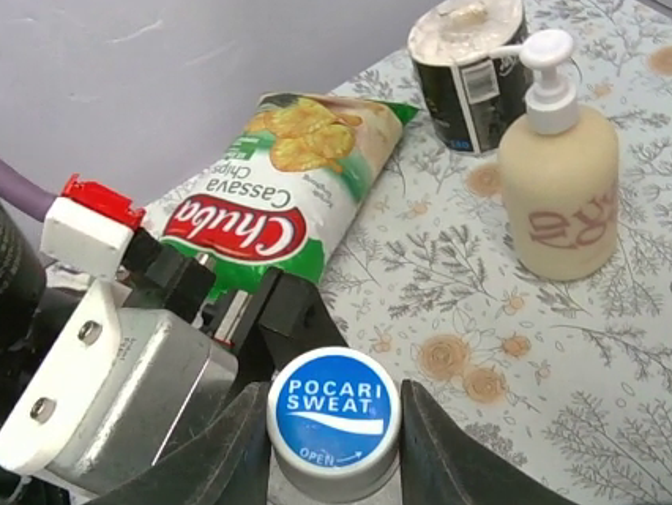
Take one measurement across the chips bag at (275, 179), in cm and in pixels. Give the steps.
Actual span ~ 13.0 cm
Opposite edges: (228, 152), (350, 223)
Apparent span = sqrt((350 - 228)**2 + (223 - 152)**2) = 141 px
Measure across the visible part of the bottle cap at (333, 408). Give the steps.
Actual span ~ 3.3 cm
Opposite edges: (333, 347), (333, 502)
Apparent span = 502 - 347 = 155 px
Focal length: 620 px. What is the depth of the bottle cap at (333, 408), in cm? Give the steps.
Depth = focal length * actual span / apparent span = 620 * 3.3 / 155 = 13.2 cm
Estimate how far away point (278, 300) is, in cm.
20.3
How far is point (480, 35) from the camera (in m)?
0.506
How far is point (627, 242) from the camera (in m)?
0.479
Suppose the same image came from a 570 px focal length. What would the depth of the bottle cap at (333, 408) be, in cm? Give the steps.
Depth = focal length * actual span / apparent span = 570 * 3.3 / 155 = 12.1 cm
